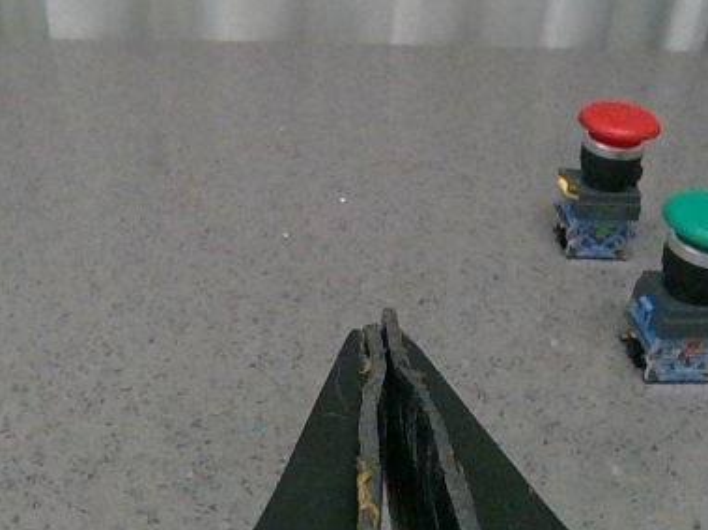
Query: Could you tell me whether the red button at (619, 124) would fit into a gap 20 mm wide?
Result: nope
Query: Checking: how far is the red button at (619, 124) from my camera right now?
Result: approx. 356 mm
